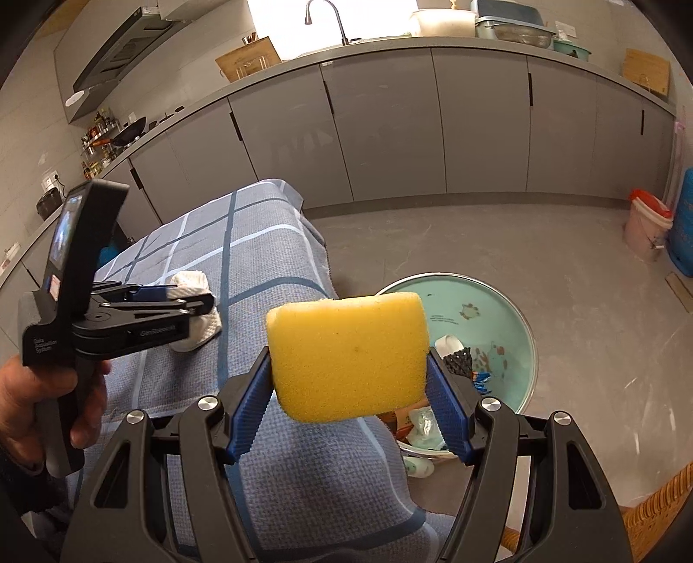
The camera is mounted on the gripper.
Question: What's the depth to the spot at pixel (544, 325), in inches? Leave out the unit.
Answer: 25.3

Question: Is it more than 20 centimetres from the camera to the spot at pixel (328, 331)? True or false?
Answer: false

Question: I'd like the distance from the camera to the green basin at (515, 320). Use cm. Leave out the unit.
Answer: 27.0

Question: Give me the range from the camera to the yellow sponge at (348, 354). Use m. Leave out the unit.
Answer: 0.102

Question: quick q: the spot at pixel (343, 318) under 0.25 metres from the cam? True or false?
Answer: true

